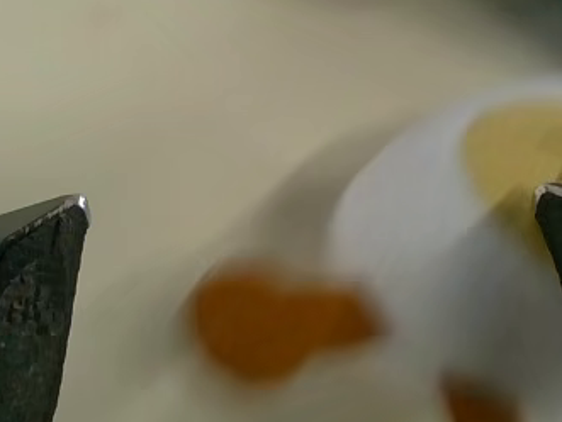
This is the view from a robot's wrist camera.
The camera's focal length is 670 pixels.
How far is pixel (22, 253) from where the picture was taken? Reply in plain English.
Approximately 7.8 cm.
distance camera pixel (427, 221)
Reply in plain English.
11.5 cm or so.
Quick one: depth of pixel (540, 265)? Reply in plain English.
Looks like 10.4 cm.
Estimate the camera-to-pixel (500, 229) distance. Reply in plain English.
Its depth is about 10.9 cm.
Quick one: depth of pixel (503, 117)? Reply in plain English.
Pixel (503, 117) sits about 12.6 cm away.
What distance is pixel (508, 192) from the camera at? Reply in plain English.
About 11.4 cm from the camera.
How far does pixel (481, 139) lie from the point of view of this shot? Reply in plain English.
That's 12.3 cm.
